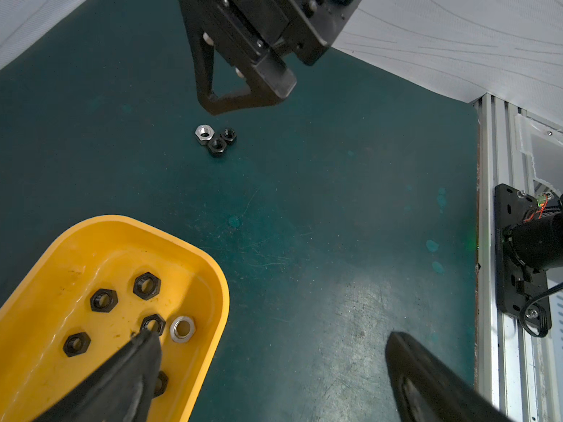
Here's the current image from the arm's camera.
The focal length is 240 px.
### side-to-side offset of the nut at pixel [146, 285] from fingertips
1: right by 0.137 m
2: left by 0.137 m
2

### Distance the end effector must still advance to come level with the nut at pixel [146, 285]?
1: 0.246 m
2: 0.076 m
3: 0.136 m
3

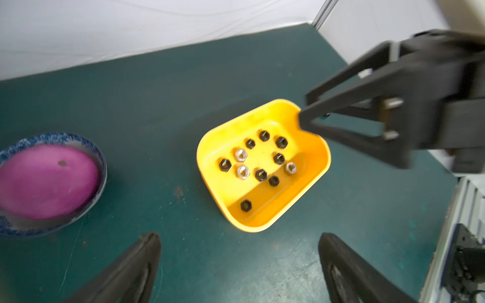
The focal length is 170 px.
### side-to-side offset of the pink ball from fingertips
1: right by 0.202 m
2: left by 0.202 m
2

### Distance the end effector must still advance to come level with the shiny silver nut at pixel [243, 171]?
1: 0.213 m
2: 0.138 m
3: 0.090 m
1

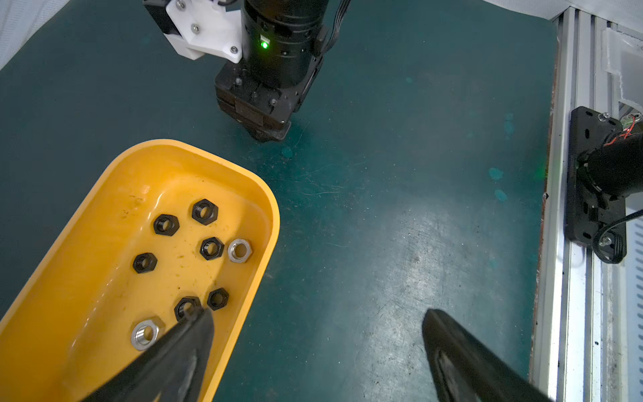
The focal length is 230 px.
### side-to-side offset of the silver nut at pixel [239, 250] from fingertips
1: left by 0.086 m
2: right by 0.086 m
1

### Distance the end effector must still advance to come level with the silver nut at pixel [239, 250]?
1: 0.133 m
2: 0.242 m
1

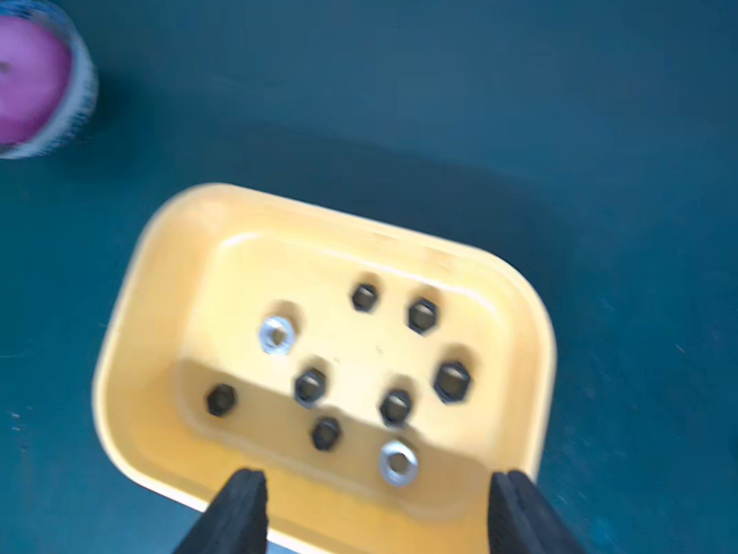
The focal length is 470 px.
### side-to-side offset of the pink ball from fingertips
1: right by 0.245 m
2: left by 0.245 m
2

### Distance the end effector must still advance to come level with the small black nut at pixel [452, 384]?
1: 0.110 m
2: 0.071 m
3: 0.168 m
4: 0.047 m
3

